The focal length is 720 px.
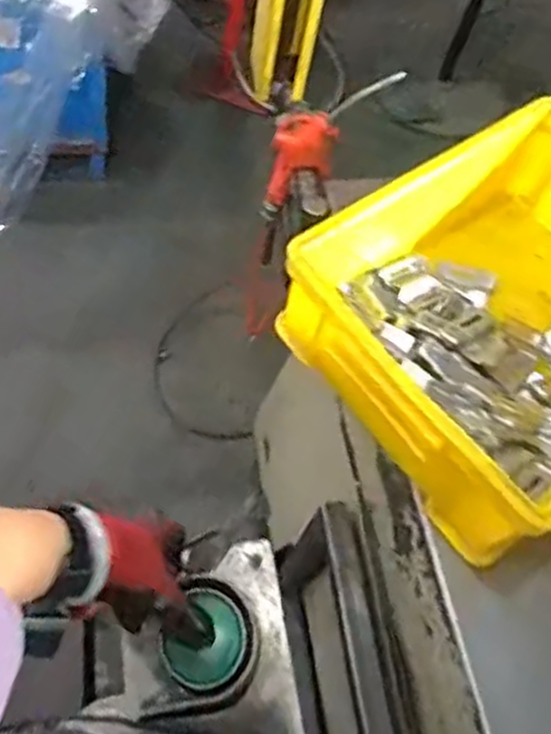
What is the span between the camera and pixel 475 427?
624 mm

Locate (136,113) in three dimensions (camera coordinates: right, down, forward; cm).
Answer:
(-50.6, -92.8, 247.8)

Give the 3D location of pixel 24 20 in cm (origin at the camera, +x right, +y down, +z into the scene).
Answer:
(-53.9, -74.4, 139.1)

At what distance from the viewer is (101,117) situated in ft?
5.558

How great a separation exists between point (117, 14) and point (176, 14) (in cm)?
89.0

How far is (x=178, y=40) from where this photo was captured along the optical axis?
2346mm

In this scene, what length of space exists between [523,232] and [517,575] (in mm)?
341

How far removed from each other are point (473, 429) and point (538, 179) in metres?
0.295

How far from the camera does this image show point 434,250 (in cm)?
75.2

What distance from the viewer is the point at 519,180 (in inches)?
29.83

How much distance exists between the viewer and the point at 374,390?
568 millimetres

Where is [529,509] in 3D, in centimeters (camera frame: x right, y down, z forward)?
(15.4, 8.0, 50.0)

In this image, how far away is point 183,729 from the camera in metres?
0.657

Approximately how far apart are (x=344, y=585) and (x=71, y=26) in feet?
3.816

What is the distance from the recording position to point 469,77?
2.255 meters

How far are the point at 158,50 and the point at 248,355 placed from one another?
1.201 m

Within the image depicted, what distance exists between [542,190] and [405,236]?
0.162 metres

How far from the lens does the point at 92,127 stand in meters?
1.700
